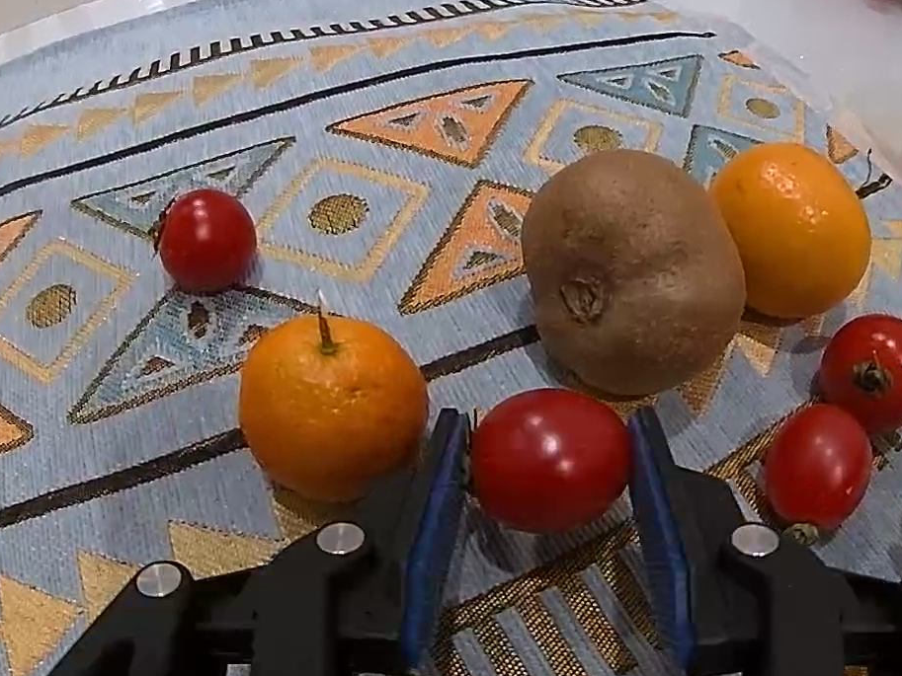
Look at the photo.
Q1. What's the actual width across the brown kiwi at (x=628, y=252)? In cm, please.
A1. 5.0 cm

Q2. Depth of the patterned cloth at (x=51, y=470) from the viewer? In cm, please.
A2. 11.2 cm

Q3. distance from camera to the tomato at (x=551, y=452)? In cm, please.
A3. 10.6 cm

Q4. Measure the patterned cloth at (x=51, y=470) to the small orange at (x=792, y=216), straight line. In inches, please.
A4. 8.3 in

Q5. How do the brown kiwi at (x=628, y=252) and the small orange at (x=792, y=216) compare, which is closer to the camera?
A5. the brown kiwi

